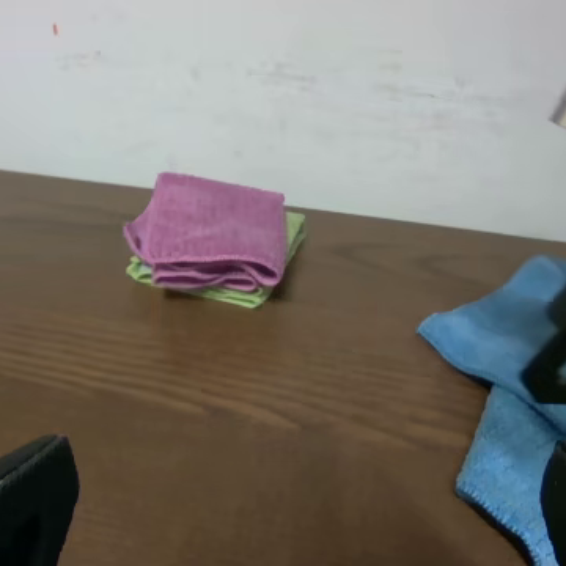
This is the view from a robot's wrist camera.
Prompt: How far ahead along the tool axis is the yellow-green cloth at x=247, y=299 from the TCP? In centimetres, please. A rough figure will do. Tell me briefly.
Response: Roughly 32 centimetres ahead of the tips.

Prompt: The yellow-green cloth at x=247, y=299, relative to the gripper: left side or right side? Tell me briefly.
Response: Left for the yellow-green cloth at x=247, y=299.

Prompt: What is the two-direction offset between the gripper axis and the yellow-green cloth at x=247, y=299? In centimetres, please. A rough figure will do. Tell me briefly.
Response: Move 5 centimetres to the left and 13 centimetres down.

